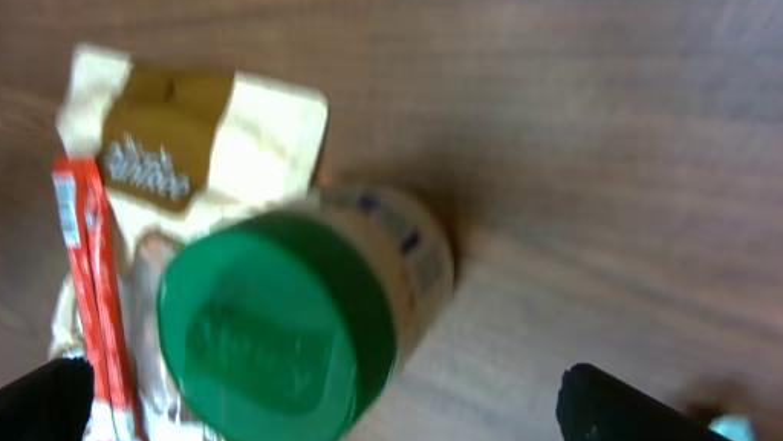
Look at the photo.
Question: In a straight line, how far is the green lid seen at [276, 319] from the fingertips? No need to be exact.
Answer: About 1 inch from the green lid seen at [276, 319].

